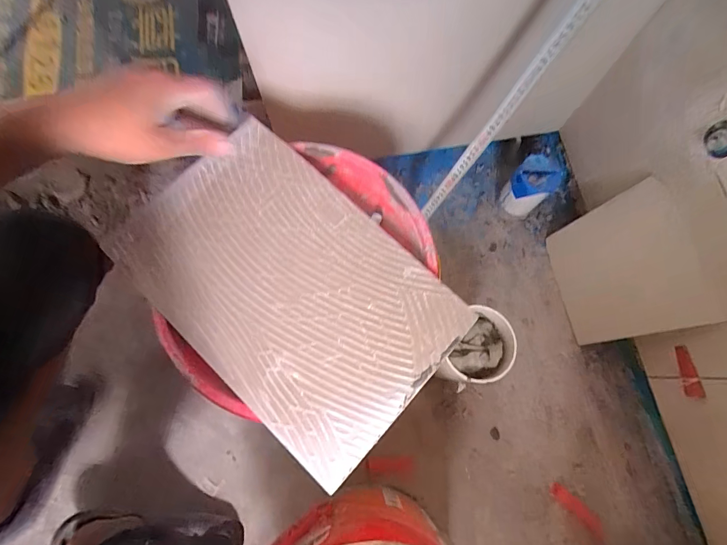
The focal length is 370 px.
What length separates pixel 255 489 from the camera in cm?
66.4

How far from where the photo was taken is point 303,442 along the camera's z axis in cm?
35.2

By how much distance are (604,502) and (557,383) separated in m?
0.208

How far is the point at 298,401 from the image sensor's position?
0.361 metres

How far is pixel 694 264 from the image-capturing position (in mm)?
547

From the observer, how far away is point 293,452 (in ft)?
1.157

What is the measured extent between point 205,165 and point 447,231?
1.620 feet

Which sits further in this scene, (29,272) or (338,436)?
(29,272)

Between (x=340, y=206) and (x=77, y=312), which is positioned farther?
(x=77, y=312)

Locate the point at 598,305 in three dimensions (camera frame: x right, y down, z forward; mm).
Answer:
(435, 62, 688)

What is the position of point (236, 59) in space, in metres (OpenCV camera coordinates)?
(-0.240, -0.404, 0.705)

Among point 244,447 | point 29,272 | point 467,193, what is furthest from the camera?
point 467,193

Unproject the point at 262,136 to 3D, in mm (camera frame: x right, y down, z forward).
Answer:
(-117, -157, 428)

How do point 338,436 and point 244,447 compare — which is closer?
point 338,436

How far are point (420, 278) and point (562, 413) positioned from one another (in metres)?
0.518

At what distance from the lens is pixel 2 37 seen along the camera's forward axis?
0.708 metres

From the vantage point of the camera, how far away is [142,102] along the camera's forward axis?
0.300 metres

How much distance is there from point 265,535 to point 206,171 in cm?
61.0

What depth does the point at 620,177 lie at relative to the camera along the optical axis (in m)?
0.649

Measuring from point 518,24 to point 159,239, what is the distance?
53.8cm

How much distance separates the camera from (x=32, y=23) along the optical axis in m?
0.737

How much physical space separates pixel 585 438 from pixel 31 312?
0.901 m

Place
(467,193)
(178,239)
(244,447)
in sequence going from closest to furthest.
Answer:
(178,239) < (244,447) < (467,193)
